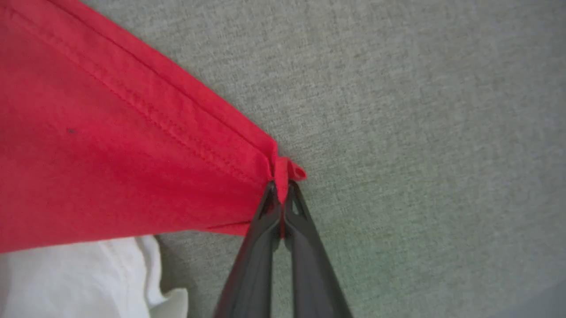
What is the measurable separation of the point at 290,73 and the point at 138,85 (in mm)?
67

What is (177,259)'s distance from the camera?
10.6 centimetres

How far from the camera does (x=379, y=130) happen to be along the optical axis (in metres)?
0.099

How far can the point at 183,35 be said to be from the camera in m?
0.098

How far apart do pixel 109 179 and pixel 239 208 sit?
0.059 meters

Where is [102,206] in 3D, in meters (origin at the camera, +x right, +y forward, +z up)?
(-0.079, 0.095, -0.021)

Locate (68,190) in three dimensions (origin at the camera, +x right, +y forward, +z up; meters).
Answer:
(-0.094, 0.094, -0.014)

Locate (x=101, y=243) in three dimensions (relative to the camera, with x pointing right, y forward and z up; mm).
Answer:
(-82, 97, -39)

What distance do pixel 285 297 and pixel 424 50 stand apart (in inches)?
5.31

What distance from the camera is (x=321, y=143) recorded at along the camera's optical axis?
0.099 m

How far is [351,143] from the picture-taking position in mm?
99

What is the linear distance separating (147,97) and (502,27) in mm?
169

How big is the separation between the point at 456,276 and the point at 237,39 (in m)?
0.156

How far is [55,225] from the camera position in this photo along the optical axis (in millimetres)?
94

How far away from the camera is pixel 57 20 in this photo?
0.301 feet

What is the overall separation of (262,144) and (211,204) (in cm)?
3.4

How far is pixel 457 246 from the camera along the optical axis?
0.104m

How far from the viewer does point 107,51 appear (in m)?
0.094
